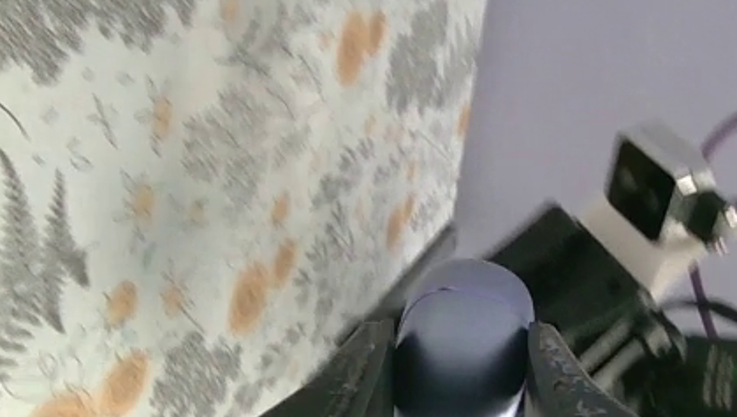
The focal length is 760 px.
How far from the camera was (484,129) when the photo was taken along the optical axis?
2.898 feet

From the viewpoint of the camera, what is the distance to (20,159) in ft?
0.834

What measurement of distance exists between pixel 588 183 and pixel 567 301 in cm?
57.8

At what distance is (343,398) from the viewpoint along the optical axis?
0.101 m

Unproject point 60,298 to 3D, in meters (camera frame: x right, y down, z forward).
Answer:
(-0.110, 0.033, 0.287)

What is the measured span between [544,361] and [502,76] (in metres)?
0.772

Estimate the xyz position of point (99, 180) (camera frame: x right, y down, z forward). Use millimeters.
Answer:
(-97, -10, 292)

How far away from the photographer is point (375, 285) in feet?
2.169

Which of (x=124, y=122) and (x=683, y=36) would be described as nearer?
(x=124, y=122)

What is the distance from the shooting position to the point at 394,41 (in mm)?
565

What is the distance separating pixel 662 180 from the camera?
0.318 metres

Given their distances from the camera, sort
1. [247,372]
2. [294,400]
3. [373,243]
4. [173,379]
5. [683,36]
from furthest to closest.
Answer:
1. [683,36]
2. [373,243]
3. [247,372]
4. [173,379]
5. [294,400]

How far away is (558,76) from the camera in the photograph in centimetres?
83.4

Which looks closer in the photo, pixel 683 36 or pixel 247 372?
pixel 247 372

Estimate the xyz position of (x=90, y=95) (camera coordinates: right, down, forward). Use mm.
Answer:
(-95, -39, 278)

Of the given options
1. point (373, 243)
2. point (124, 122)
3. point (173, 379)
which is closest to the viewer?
point (124, 122)

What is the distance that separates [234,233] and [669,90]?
57.7cm

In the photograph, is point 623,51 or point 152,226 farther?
point 623,51

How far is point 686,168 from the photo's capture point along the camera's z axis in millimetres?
313

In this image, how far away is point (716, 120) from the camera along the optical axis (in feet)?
2.581

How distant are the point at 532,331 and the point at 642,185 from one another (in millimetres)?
221

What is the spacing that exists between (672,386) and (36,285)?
0.930 ft

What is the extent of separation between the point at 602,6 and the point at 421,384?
736 mm
